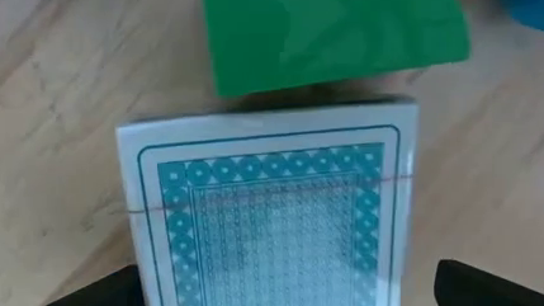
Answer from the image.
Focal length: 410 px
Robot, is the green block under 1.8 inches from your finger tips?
No

